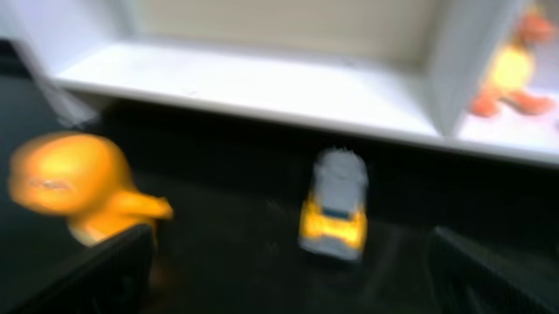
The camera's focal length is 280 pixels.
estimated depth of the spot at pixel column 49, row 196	216 mm
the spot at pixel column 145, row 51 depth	478 mm
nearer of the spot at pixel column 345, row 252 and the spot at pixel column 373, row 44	the spot at pixel column 345, row 252
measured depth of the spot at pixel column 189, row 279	279 mm
